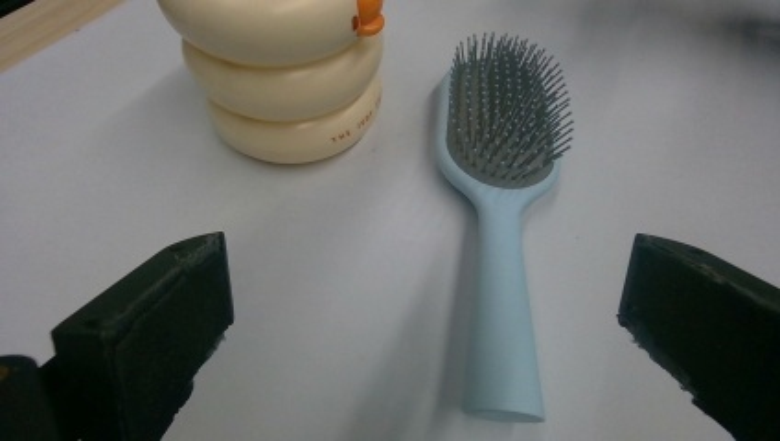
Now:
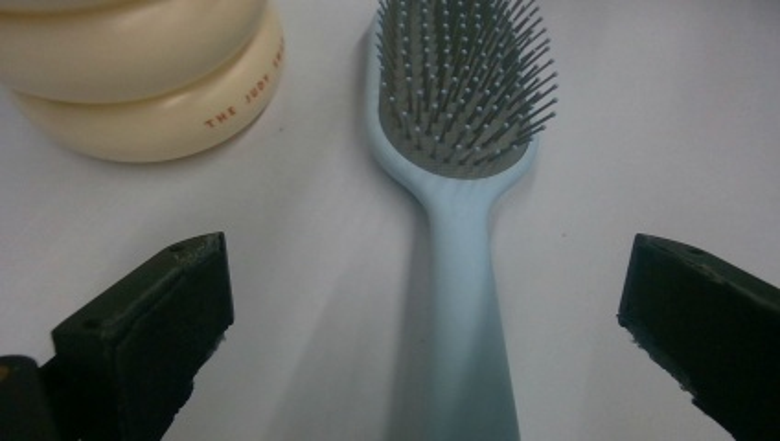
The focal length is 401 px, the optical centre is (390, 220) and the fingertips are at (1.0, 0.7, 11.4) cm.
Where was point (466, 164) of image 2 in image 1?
[506, 178]
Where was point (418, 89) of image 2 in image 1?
[476, 125]
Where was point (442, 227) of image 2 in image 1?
[487, 223]
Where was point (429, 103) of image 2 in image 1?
[483, 135]
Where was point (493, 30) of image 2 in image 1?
[530, 90]
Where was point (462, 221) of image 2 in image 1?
[502, 219]
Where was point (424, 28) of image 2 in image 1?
[481, 86]
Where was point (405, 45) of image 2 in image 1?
[468, 96]
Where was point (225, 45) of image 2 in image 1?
[349, 93]
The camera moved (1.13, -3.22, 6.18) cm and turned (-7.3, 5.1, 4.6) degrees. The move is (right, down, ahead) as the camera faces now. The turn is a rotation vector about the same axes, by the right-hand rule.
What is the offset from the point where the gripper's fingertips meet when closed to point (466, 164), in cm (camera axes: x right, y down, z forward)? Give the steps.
Same point in image 1: (506, 178)
Lens distortion: small
Corrected for the turn = (506, 178) rotated by (7.3, -5.1, -4.6) degrees = (465, 119)
Disparity in y = 119 − 164 = -45 px
Pixels from centre = 119 − 220 = -101 px
Depth = (focal length × move down − pixels from centre × move ahead) / disparity = (401 × (-3.22) − (-101) × 6.18) / (-45) = (-1291.22 − (-624.18)) / (-45) = -667.04 / (-45) = 14.8 cm
Right of the camera = (x − centre x) × depth / focal length = (466 − 390) × 14.8 / 401 = 2.8 cm
Down from the camera = (y − centre y) × depth / focal length = (164 − 220) × 14.8 / 401 = -2.1 cm
From the fingertips = (right, down, depth) − fingertips = (2.8, -2.1, 14.8) − (1.0, 0.7, 11.4) = (1.8, -2.8, 3.4) cm
Would closing now pinch that exact spot? no
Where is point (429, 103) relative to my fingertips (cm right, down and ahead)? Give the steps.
Same point in image 1: (483, 135)
Lens distortion: small
Corrected for the turn = (483, 135) rotated by (7.3, -5.1, -4.6) degrees = (439, 76)
Disparity in y = 76 − 103 = -27 px
Pixels from centre = 76 − 220 = -144 px
Depth = (focal length × move down − pixels from centre × move ahead) / disparity = (401 × (-3.22) − (-144) × 6.18) / (-27) = (-1291.22 − (-889.92)) / (-27) = -401.3 / (-27) = 14.9 cm
Right of the camera = (x − centre x) × depth / focal length = (429 − 390) × 14.9 / 401 = 1.4 cm
Down from the camera = (y − centre y) × depth / focal length = (103 − 220) × 14.9 / 401 = -4.3 cm
From the fingertips = (right, down, depth) − fingertips = (1.4, -4.3, 14.9) − (1.0, 0.7, 11.4) = (0.4, -5.0, 3.5) cm
Would closing now pinch that exact spot? no
